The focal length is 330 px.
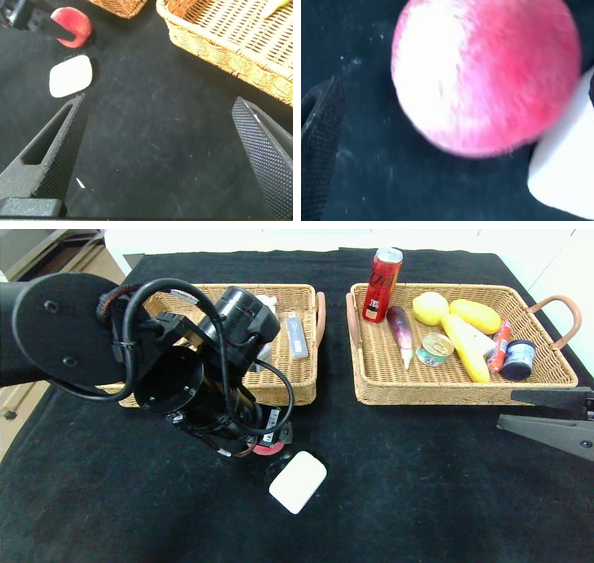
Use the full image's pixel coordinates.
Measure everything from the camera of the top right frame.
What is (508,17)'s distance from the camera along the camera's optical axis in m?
0.09

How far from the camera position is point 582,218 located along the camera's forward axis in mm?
219

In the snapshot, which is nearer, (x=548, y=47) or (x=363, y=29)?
(x=548, y=47)

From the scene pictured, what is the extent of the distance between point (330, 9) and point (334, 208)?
0.12 m

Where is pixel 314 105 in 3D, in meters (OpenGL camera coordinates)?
(-0.039, 0.002, -0.096)

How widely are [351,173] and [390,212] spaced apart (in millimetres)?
36

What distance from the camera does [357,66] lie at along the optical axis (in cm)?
15.8

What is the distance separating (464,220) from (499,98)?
0.14 m

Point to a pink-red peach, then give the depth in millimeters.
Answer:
(484, 54), 91 millimeters

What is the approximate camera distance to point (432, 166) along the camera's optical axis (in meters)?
0.19

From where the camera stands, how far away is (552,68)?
0.09 metres

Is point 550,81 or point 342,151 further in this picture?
point 342,151

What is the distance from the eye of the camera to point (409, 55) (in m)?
0.10

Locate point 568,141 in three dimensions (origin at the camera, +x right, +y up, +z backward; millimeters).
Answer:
(61, -15, -168)

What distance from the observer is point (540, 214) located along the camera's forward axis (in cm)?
21.4

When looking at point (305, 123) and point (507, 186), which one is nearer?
point (305, 123)

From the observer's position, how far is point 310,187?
0.09 meters
